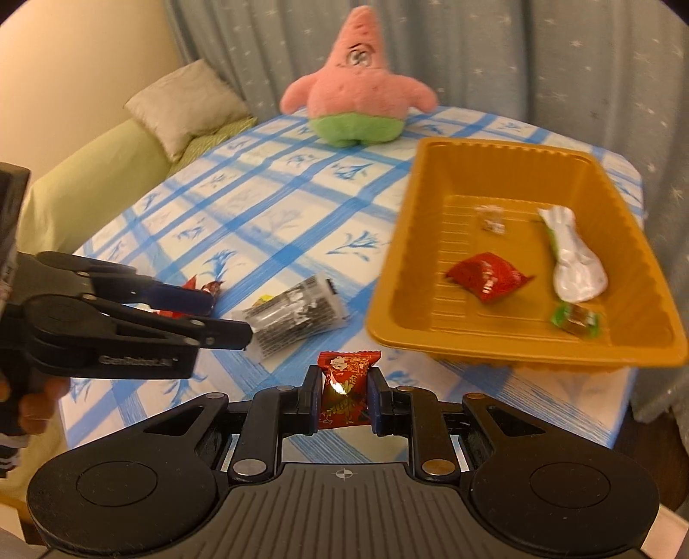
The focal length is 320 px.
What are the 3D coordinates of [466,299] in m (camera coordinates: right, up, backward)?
(0.102, -0.002, -0.256)

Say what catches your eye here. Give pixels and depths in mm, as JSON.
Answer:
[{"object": "red packet", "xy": [486, 278], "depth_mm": 226}, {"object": "white-and-green packet", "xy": [572, 263], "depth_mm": 230}, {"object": "red candy", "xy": [344, 387], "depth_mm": 133}]

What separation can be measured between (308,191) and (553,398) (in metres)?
0.381

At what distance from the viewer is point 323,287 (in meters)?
0.270

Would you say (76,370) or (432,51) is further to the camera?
(432,51)

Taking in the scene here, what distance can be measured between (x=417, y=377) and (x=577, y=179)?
0.294 meters

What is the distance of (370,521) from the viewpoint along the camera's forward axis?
4.3 centimetres

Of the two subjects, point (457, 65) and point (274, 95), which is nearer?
point (457, 65)

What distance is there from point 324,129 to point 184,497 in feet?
1.736

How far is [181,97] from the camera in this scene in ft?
3.413

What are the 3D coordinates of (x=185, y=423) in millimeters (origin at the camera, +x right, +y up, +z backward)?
(-44, -35, -77)

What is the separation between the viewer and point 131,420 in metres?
0.232

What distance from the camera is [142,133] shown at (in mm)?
1064

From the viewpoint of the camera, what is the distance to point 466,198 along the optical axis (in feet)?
1.135

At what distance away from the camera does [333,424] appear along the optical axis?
0.130 meters

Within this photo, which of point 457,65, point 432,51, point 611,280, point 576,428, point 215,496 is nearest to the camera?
point 215,496

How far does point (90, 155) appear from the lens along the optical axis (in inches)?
37.71

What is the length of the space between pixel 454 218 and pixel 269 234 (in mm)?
215
